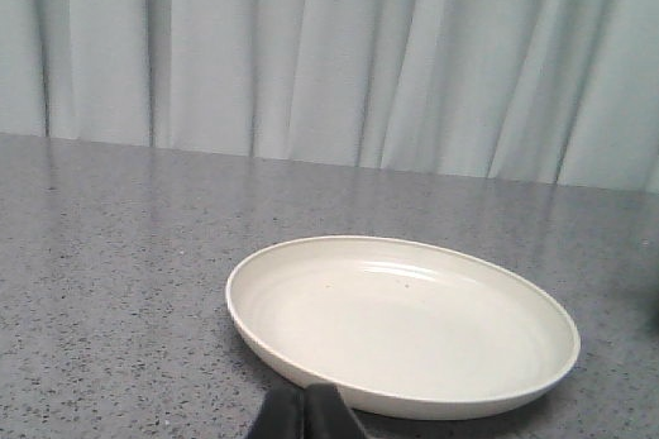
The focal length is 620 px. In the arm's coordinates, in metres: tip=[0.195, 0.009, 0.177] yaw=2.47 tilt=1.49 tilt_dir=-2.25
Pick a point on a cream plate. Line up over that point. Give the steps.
Cream plate: pixel (421, 330)
Spot straight below the gripper: below the picture
Gap right in the picture ≈ 0.087 m
Gap up in the picture ≈ 0.226 m
Picture right, in the arm's axes = (cos(yaw), sin(yaw)) = (cos(2.47), sin(2.47)) = (-0.783, 0.622)
Picture up, in the arm's axes = (-sin(yaw), cos(yaw)) = (-0.622, -0.783)
Move = gap right * picture right + gap up * picture up = 0.087 * (-0.783, 0.622) + 0.226 * (-0.622, -0.783) = (-0.209, -0.123) m
New position = tip + move = (0.195, 0.009) + (-0.209, -0.123) = (-0.014, -0.114) m
Length of the move = sqrt((-0.209)^2 + (-0.123)^2) = 0.243 m
Lined up already (within 0.02 m)? 0.243 >= 0.02, so no
